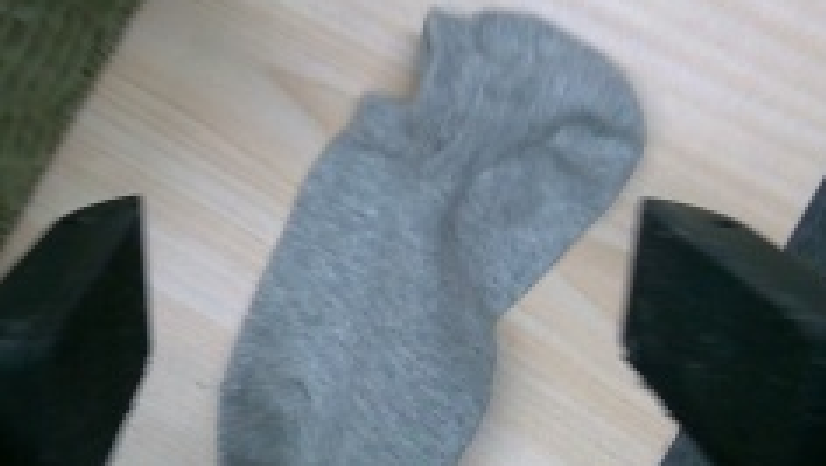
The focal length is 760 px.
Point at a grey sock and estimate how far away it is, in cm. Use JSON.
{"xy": [467, 176], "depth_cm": 20.4}
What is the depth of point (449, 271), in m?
0.206
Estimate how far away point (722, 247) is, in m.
0.085
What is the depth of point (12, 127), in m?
0.181
